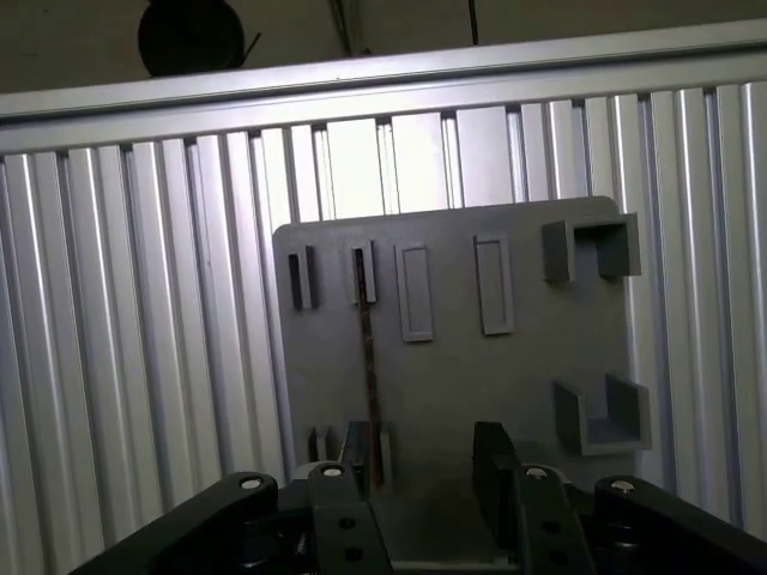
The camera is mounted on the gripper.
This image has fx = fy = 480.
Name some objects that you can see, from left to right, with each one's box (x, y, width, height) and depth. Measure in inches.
black round object: [138, 0, 106, 77], 42.9 in
gray plastic board: [273, 198, 366, 363], 11.1 in

